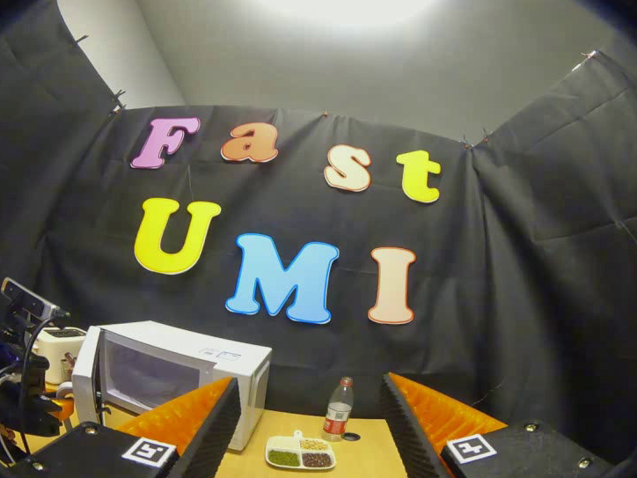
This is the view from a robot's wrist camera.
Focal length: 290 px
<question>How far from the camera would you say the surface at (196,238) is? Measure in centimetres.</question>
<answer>The surface at (196,238) sits about 92.2 centimetres away.</answer>
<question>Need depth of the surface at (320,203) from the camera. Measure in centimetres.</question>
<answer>It's about 101.1 centimetres away.</answer>
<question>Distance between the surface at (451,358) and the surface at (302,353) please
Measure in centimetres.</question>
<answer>Estimated: 50.9 centimetres.</answer>
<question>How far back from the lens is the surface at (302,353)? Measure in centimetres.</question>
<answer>Roughly 82.5 centimetres.</answer>
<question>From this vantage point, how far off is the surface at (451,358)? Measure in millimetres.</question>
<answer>Roughly 797 millimetres from the viewpoint.</answer>
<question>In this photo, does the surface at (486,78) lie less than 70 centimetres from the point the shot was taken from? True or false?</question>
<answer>false</answer>
